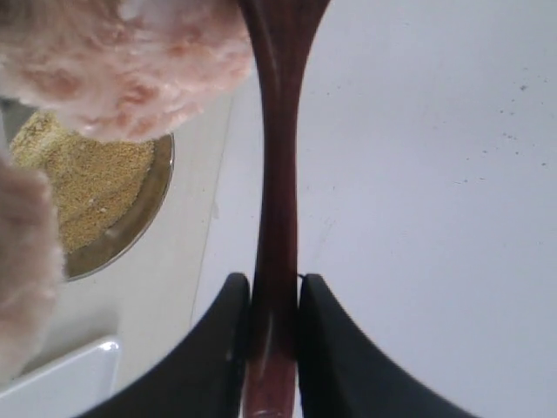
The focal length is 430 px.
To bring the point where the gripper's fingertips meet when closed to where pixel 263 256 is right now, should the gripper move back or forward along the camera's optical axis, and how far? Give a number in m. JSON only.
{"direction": "back", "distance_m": 0.018}

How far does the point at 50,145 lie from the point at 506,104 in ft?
1.16

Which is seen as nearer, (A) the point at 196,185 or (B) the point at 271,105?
(B) the point at 271,105

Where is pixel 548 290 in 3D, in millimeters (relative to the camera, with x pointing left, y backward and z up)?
(-235, -375, -86)

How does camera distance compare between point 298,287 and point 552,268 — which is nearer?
point 298,287

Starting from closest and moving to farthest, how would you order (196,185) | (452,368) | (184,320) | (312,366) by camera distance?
(312,366) < (452,368) < (196,185) < (184,320)

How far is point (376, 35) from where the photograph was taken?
41.0 centimetres

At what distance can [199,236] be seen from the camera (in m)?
0.54

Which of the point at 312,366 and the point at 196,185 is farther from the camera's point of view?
the point at 196,185

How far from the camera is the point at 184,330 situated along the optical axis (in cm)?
58.8

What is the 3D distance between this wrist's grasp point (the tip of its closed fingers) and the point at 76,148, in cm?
22.5

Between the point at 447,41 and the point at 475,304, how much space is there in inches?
9.54

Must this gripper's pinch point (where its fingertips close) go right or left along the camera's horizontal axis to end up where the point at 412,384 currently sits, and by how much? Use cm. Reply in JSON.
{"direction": "right", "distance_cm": 2.2}

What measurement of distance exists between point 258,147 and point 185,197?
0.326 feet

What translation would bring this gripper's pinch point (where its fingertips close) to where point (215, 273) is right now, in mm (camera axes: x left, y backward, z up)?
(80, -439, -75)

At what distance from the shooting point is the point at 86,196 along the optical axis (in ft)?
1.00

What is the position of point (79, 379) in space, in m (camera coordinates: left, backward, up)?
(0.195, -0.427, -0.186)

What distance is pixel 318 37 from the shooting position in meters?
0.44

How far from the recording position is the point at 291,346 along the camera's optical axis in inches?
4.02

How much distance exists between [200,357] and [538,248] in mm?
382

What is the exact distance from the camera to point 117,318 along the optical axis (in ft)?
1.48

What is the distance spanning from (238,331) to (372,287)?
39.1cm

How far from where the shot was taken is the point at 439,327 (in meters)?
0.43

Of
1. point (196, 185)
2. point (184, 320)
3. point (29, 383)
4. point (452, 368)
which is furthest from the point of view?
point (184, 320)

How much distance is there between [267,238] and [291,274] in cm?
1.1

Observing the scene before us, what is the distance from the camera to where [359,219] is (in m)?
0.45

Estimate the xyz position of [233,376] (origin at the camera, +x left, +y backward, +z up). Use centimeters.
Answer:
(0.7, -7.4, -3.2)
